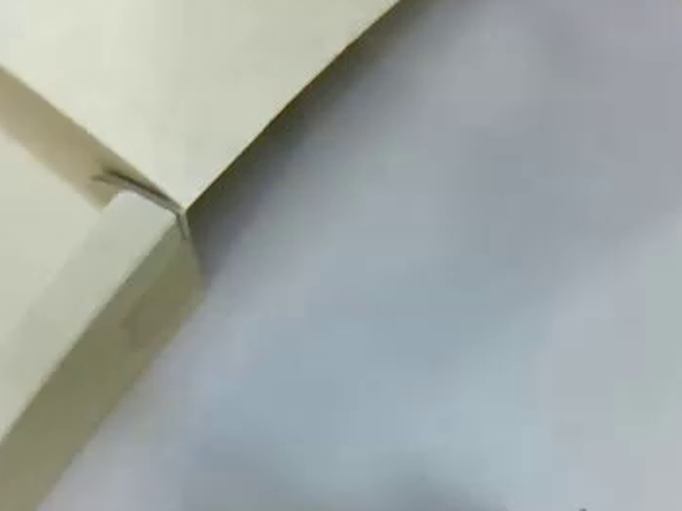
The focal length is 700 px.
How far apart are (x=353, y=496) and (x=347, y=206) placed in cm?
11.0

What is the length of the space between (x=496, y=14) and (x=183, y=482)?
0.240 m

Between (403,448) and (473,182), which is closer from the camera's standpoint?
(403,448)

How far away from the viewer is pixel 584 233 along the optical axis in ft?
0.927

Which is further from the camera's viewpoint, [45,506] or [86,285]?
[45,506]

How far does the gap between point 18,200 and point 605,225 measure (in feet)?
0.789

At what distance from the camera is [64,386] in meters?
0.175

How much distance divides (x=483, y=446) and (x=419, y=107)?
0.457 ft

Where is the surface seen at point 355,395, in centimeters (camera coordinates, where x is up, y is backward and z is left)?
(-5.1, -25.5, -0.5)

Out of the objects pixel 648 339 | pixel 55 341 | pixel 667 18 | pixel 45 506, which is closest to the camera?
pixel 55 341

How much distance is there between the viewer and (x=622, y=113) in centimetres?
30.1

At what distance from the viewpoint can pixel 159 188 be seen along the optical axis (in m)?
0.176

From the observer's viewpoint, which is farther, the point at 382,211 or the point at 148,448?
the point at 382,211

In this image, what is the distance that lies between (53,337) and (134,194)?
0.041 m

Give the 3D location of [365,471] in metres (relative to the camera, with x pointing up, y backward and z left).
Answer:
(-0.078, -0.248, -0.009)

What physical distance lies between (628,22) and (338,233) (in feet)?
0.605

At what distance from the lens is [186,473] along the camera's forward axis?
0.240 m

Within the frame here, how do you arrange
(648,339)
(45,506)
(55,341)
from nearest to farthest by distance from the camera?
1. (55,341)
2. (45,506)
3. (648,339)

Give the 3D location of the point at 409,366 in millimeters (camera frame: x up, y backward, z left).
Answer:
(-41, -260, -26)

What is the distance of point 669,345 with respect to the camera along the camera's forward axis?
0.899ft

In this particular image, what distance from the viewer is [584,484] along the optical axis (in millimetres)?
255

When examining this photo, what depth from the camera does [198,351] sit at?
0.253 m

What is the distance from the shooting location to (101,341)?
0.594ft
